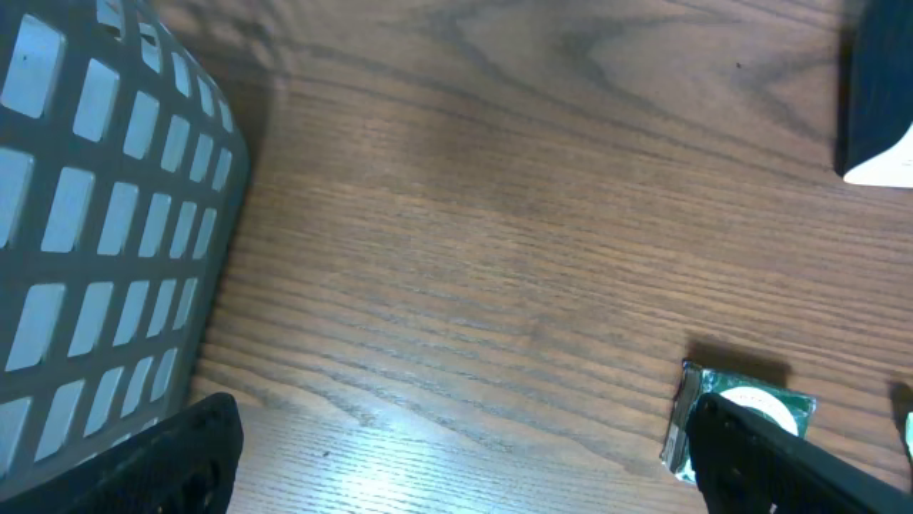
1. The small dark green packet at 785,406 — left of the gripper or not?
No
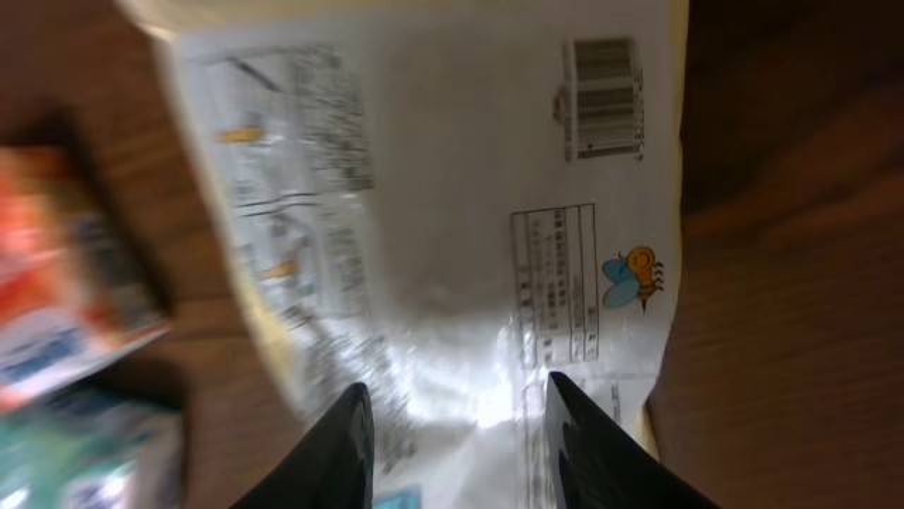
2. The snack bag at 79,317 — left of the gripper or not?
Yes
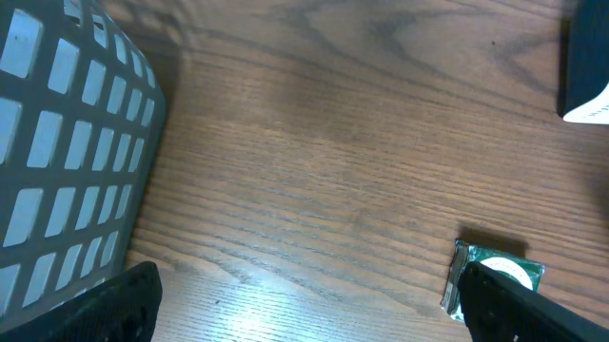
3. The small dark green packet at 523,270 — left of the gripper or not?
No
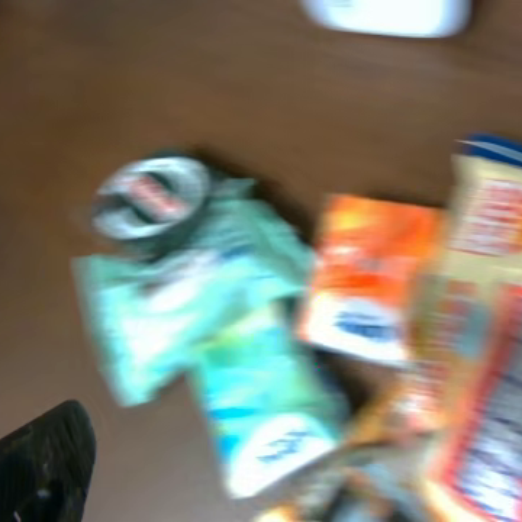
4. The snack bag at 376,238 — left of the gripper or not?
No
